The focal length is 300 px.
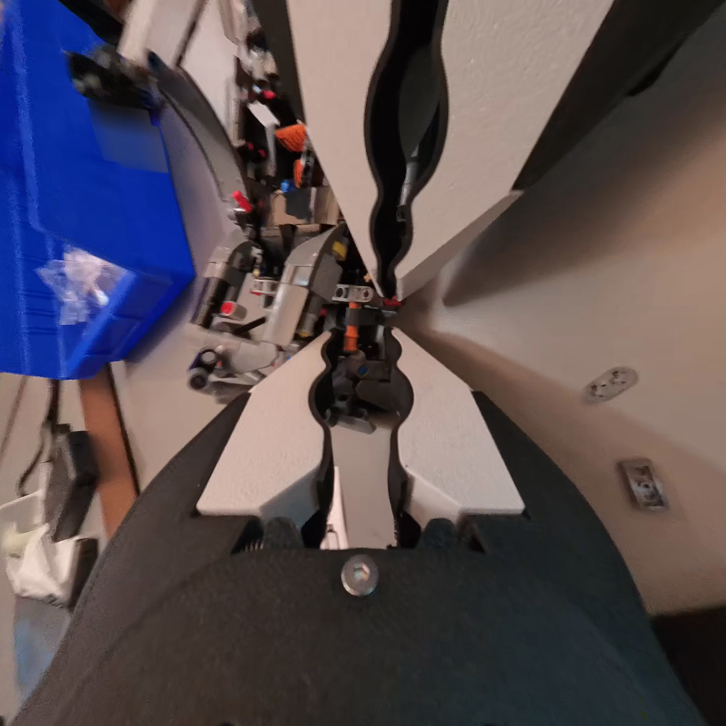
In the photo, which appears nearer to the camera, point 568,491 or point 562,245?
point 568,491

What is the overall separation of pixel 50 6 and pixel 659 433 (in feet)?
1.711

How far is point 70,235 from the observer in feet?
0.643

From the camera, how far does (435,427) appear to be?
0.268ft

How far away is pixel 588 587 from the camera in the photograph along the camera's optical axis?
5.1cm

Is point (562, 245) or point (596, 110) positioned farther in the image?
point (562, 245)

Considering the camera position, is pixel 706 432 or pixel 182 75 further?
pixel 182 75

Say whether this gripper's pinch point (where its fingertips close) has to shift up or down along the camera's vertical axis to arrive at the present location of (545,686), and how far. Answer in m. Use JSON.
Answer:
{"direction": "down", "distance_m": 0.057}

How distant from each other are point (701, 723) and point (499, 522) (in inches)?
1.20

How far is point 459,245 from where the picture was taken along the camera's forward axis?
9.0 cm

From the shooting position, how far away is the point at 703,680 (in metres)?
0.088

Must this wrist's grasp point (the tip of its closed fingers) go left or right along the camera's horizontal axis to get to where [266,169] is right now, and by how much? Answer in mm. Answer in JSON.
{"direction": "left", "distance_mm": 53}

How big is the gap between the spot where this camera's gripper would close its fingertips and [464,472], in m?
0.094

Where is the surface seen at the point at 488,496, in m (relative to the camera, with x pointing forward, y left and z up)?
(0.065, -0.027, -0.028)

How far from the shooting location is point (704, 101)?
100 millimetres

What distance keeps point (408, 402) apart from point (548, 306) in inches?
3.04

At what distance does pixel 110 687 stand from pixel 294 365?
7.9 cm

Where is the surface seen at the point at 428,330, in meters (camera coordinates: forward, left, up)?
(0.153, -0.033, 0.016)

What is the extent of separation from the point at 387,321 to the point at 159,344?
0.270 meters

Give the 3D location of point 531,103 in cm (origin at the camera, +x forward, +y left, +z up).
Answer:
(5.7, -3.1, 4.8)

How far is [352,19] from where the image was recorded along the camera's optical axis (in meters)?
0.060

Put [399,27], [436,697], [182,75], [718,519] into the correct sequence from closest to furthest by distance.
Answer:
[436,697] < [399,27] < [718,519] < [182,75]

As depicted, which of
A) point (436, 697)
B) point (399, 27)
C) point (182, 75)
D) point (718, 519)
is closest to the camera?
point (436, 697)

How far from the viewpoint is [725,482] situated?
0.097 metres

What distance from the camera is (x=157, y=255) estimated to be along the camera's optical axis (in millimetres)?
247

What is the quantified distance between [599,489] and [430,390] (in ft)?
0.265

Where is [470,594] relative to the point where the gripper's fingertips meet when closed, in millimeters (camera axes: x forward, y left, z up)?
(-105, -16, -51)
